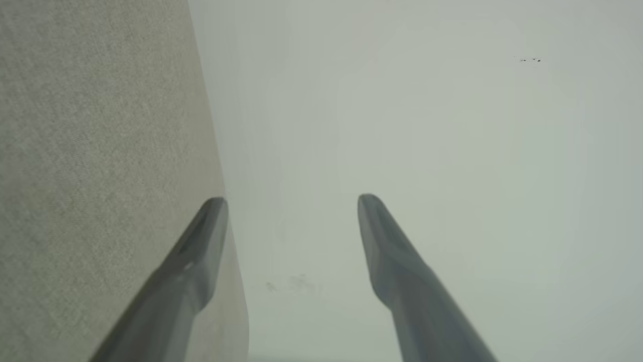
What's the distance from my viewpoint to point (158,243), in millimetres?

About 249 millimetres

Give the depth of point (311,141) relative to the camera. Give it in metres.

About 0.67 metres

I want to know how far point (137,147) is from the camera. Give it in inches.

About 9 inches

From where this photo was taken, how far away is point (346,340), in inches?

About 42 inches

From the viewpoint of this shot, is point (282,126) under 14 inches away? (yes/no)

No

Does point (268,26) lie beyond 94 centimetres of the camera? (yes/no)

No

